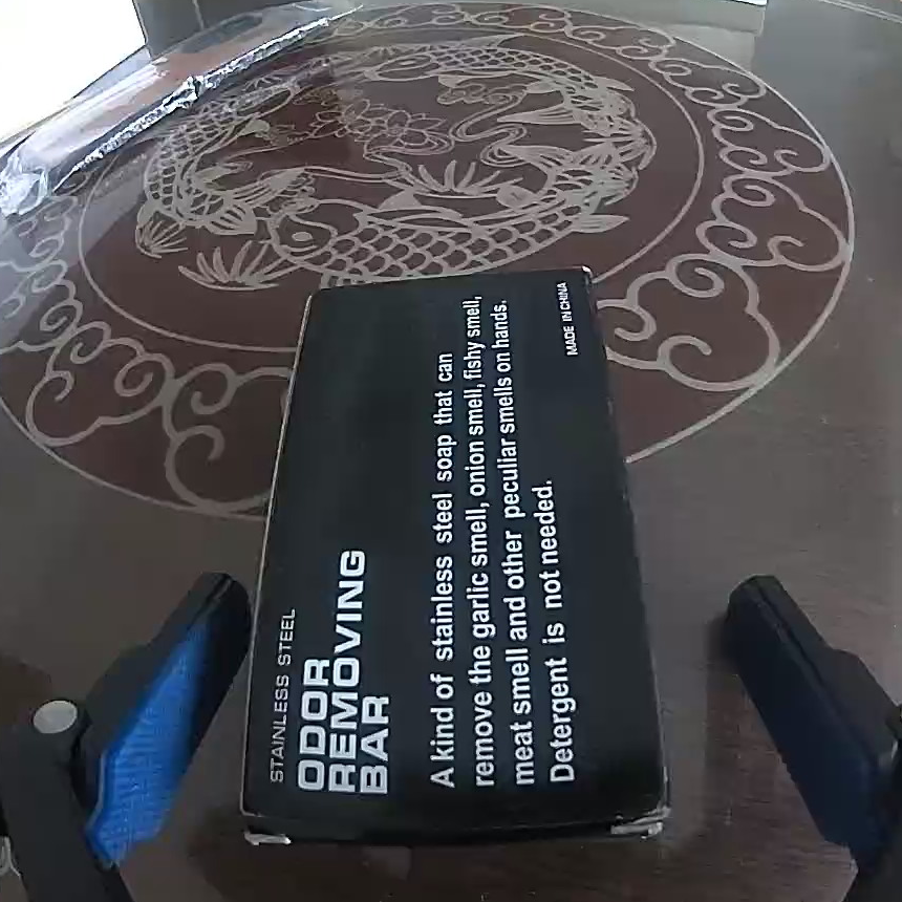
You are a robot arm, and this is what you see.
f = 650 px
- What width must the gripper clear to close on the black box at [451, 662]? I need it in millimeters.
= 56
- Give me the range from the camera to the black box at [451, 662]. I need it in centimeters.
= 8
